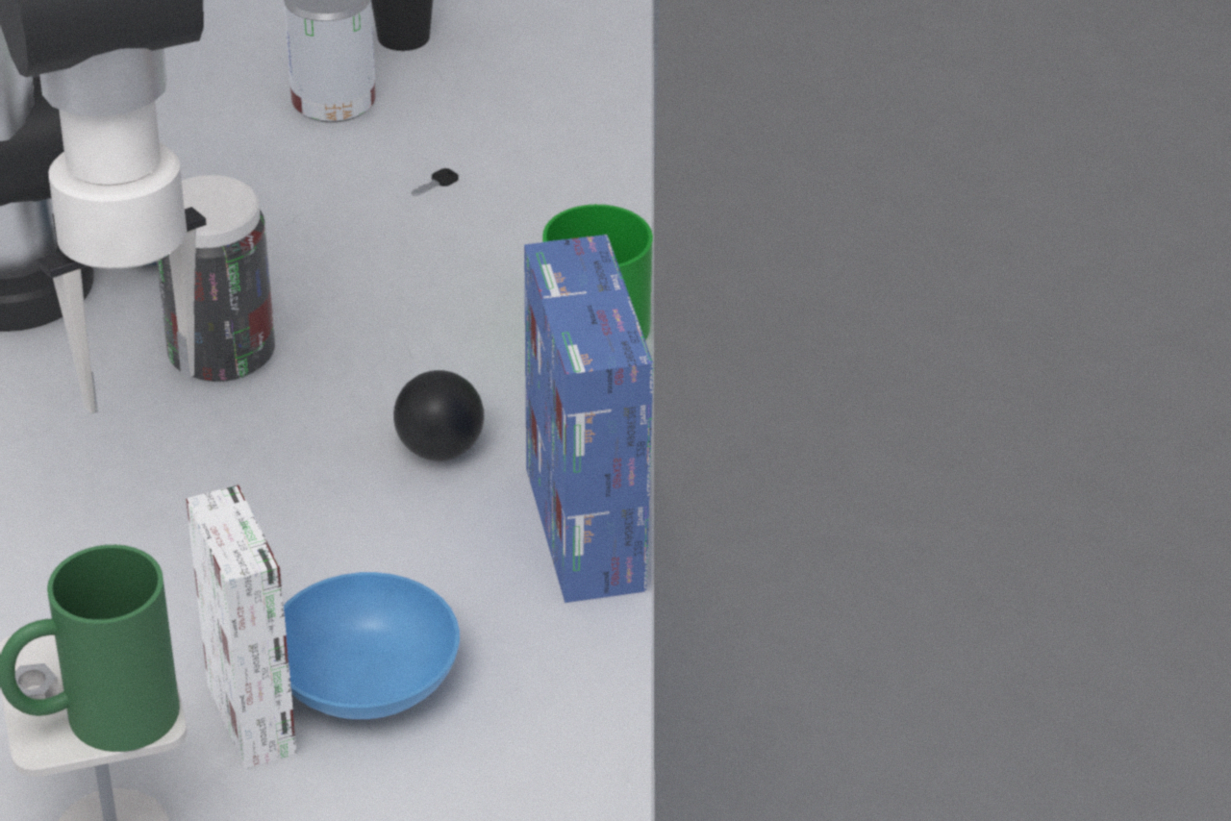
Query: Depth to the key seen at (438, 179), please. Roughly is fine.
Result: 227 cm
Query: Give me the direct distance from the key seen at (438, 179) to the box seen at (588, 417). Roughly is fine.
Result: 55 cm
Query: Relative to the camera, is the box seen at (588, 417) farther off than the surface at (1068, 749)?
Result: No
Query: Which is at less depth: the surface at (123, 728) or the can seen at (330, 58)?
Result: The surface at (123, 728)
